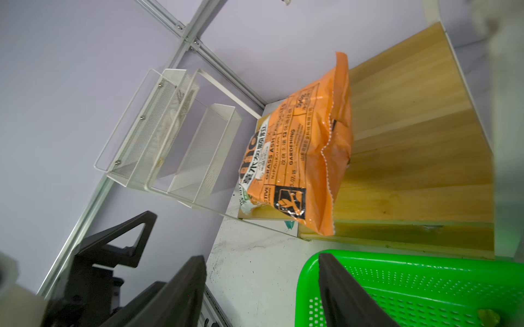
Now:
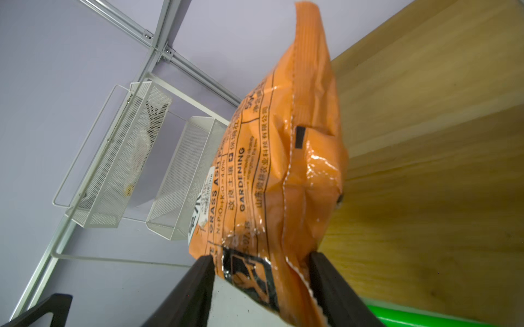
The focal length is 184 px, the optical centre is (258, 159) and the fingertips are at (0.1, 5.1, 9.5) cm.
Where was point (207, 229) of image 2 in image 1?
[264, 177]
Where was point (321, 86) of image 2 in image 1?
[344, 99]
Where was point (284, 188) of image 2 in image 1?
[321, 151]
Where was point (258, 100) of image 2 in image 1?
[306, 104]
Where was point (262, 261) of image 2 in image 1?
[301, 190]
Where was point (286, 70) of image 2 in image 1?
[325, 88]
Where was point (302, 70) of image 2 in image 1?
[336, 90]
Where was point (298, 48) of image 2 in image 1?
[336, 77]
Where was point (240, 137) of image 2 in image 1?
[292, 123]
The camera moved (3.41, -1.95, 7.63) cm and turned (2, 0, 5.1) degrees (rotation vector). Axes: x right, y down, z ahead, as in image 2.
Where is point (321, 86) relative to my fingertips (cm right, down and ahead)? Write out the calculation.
Same point in image 1: (344, 99)
Lens distortion: small, but non-square pixels can throw off triangulation
Depth by eye: about 8.0 cm
Right of the camera: about 2.7 cm
Down from the camera: about -3.0 cm
Offset = (right, down, depth) - fingertips = (2.7, -3.0, 8.0) - (0.1, 5.1, 9.5) = (2.6, -8.1, -1.5) cm
Between the fingers? no
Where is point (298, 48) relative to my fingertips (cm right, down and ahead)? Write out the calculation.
Same point in image 1: (336, 77)
Lens distortion: small, but non-square pixels can throw off triangulation
Depth by eye: about 7.9 cm
Right of the camera: about 1.7 cm
Down from the camera: about -4.5 cm
Offset = (right, down, depth) - fingertips = (1.7, -4.5, 7.9) - (0.1, 5.1, 9.5) = (1.6, -9.6, -1.6) cm
Between the fingers? no
